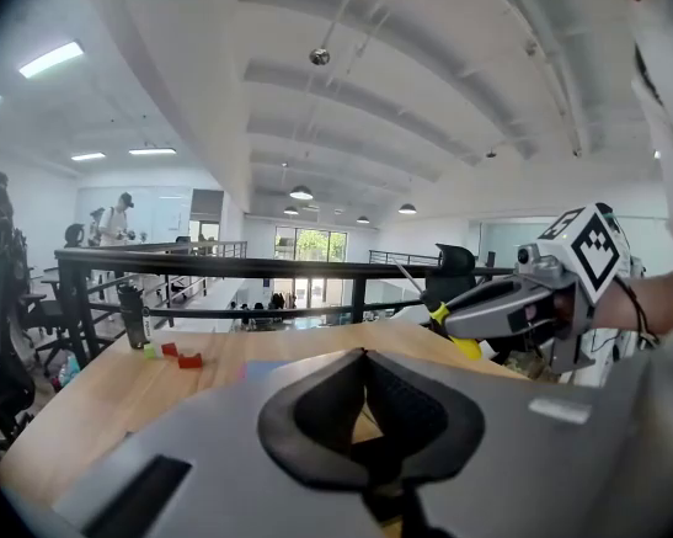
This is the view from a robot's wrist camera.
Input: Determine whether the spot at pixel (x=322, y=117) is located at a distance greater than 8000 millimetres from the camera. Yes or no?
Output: no
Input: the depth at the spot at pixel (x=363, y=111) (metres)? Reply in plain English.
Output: Measured from the camera, the spot at pixel (x=363, y=111) is 2.771 metres away.
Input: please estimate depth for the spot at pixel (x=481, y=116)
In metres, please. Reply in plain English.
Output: Measured from the camera, the spot at pixel (x=481, y=116) is 1.918 metres away.
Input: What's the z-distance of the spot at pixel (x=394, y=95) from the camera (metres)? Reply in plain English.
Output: The distance between the lens and the spot at pixel (x=394, y=95) is 2.315 metres.
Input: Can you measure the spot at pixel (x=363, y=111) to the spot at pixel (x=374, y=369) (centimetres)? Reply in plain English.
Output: distance from the spot at pixel (x=363, y=111) to the spot at pixel (x=374, y=369) is roughly 404.3 centimetres
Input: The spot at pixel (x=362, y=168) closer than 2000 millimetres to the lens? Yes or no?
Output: no
